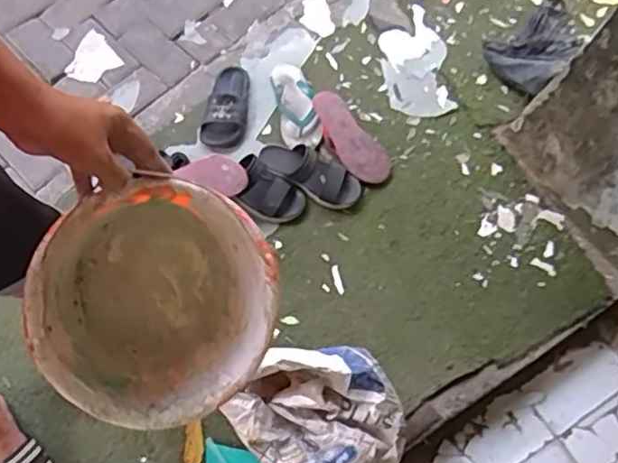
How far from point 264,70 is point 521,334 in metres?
0.864

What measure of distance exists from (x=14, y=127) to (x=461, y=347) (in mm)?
1114

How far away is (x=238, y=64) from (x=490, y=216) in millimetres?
719

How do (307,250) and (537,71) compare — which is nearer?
(307,250)

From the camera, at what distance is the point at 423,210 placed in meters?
1.515

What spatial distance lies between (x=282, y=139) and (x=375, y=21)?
47.8cm

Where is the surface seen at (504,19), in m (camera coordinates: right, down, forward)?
(0.521, -0.574, 1.781)

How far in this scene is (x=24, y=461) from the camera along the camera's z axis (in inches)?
45.68

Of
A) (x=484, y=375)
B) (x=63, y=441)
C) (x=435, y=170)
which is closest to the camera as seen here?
(x=63, y=441)

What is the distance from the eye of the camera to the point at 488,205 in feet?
5.036

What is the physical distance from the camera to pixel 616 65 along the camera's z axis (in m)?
1.223

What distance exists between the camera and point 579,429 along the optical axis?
4.882 ft

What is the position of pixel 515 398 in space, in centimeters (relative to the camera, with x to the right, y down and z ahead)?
(45.3, 37.1, 148.9)

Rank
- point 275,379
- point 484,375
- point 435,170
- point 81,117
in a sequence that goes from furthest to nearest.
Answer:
point 435,170
point 484,375
point 275,379
point 81,117

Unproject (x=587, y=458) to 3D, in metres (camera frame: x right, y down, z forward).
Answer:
(0.594, 0.491, 1.469)

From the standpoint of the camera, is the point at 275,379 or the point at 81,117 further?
the point at 275,379

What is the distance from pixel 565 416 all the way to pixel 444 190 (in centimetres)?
56.1

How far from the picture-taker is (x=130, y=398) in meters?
0.637

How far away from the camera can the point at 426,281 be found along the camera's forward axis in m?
1.445

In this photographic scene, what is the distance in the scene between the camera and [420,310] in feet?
4.644

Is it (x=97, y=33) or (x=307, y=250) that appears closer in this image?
(x=307, y=250)

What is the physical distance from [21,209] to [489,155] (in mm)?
1144

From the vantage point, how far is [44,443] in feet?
3.943
